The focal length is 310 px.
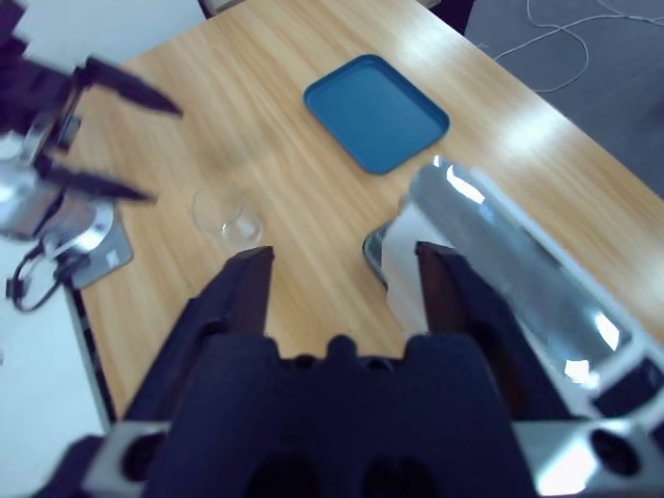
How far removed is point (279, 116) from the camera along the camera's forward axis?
0.542 metres

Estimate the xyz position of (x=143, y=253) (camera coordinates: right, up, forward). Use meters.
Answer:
(-0.308, 0.016, 0.480)

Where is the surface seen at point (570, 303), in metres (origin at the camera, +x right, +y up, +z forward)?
(0.139, -0.024, 0.187)

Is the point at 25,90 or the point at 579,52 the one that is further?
the point at 579,52

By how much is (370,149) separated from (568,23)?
1.877m

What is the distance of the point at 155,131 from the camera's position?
0.562 meters

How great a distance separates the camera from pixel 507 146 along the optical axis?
0.475m

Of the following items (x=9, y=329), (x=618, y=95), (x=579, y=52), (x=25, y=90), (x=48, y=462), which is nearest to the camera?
(x=25, y=90)

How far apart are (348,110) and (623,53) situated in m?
1.832

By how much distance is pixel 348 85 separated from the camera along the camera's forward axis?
1.800 ft

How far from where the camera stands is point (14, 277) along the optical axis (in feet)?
1.576

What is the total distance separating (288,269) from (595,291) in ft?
1.141

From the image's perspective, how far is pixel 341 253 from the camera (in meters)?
0.447

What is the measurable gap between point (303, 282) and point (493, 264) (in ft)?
0.931

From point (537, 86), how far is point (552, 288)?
5.564ft

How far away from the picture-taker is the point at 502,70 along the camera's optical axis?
0.524 metres

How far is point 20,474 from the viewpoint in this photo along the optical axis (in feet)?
1.274

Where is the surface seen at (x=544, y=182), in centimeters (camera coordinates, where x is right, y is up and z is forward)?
(29.8, 12.0, 44.9)

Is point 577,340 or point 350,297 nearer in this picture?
point 577,340

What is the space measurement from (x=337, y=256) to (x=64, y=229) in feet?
1.320

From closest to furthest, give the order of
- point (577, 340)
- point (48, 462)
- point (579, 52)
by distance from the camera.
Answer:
1. point (577, 340)
2. point (48, 462)
3. point (579, 52)

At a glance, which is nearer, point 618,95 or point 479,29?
point 618,95

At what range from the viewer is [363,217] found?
0.462m
